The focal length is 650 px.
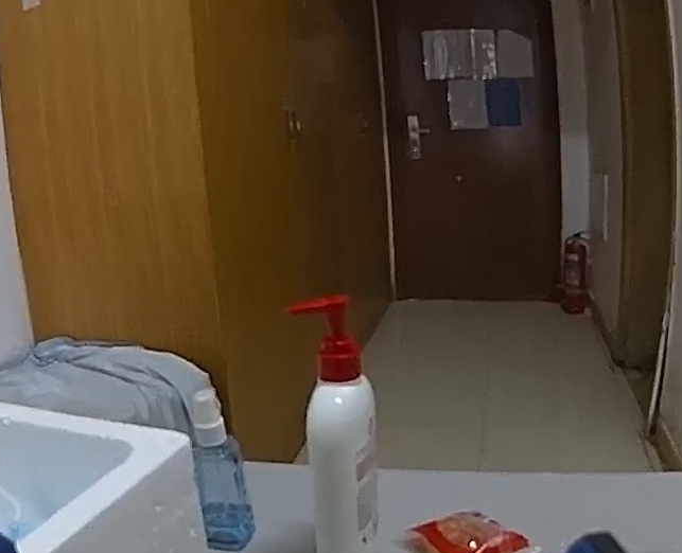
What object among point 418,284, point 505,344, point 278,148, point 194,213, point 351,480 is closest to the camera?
point 351,480

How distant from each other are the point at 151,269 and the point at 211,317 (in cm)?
19.5

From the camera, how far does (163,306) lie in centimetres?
157.6

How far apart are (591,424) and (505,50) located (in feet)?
7.613

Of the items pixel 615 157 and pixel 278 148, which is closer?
pixel 278 148

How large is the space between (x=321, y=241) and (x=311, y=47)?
0.752 meters

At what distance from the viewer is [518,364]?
2.879 m

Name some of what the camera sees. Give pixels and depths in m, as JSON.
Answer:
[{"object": "white pump bottle", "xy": [343, 464], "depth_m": 0.402}, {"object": "blue spray bottle", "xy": [223, 475], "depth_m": 0.465}, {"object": "red packet", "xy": [467, 541], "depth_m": 0.426}]

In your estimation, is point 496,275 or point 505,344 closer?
point 505,344

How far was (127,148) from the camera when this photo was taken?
150.1 centimetres

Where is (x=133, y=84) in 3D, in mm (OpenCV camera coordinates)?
(-488, -472, 1462)

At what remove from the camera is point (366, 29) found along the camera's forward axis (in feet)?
11.445

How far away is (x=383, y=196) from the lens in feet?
12.587

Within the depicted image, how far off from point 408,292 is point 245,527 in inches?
142.34

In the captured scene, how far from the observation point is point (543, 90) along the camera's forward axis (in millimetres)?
3617

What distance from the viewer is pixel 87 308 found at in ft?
5.352

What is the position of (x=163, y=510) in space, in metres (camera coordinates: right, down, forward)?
(-0.083, 0.110, 0.286)

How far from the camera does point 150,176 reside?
1.506 metres
